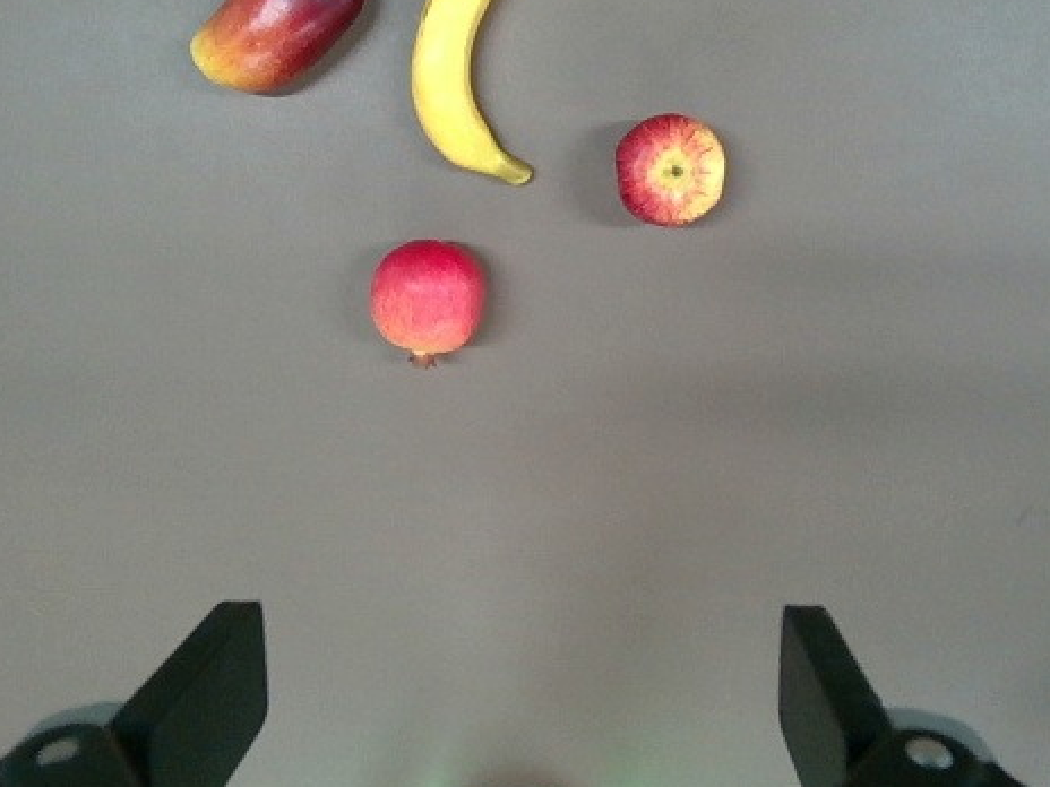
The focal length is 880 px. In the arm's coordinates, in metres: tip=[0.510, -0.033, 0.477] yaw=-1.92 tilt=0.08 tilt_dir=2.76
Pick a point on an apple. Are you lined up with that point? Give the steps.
Apple: pixel (668, 157)
Where the gripper would land: (565, 292)
Gap right in the picture ≈ 0.069 m
Gap up in the picture ≈ 0.095 m
Picture right, in the arm's axes = (cos(yaw), sin(yaw)) = (cos(-1.92), sin(-1.92)) = (-0.342, -0.940)
Picture up, in the arm's axes = (-sin(yaw), cos(yaw)) = (0.940, -0.342)
Move = gap right × picture right + gap up × picture up = 0.069 × (-0.342, -0.940) + 0.095 × (0.940, -0.342) = (0.066, -0.097) m
Goal = tip + move = (0.510, -0.033) + (0.066, -0.097) = (0.576, -0.130) m
Distance to move = √(0.066² + (-0.097)²) = 0.117 m
Lined up (within 0.02 m)? 0.117 ≥ 0.02, so no
